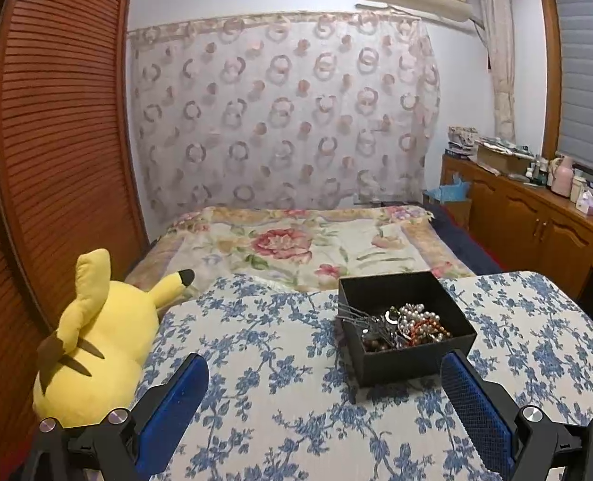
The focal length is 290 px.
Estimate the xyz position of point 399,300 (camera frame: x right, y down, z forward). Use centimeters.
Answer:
(13.8, 8.0, 36.8)

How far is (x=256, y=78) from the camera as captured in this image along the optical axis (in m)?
1.848

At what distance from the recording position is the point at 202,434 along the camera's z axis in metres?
0.226

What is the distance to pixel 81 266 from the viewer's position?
0.464m

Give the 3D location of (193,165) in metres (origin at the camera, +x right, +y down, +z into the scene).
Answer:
(-0.784, -0.576, 2.061)

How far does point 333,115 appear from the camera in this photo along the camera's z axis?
1.993 m

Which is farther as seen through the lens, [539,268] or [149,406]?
[539,268]

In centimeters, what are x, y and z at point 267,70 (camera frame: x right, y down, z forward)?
(-23.1, -122.7, 183.0)

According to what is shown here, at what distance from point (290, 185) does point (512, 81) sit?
1.967 metres

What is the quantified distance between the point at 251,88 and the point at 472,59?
1813mm

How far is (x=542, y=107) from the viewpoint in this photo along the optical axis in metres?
1.328

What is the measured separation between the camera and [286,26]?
169.2 centimetres

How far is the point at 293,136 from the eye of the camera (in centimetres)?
204.2

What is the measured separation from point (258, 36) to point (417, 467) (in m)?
2.314

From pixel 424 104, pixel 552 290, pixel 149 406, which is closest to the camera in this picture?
pixel 149 406

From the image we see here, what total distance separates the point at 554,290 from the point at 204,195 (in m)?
2.189

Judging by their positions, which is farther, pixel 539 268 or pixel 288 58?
pixel 288 58

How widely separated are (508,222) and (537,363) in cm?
154.9

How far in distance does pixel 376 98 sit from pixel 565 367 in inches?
83.42

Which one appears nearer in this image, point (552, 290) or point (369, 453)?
point (369, 453)

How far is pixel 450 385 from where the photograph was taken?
8.9 cm

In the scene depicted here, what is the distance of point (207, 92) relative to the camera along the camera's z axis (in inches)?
72.88

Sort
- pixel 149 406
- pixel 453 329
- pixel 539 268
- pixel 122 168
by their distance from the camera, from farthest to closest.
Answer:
pixel 539 268
pixel 122 168
pixel 453 329
pixel 149 406
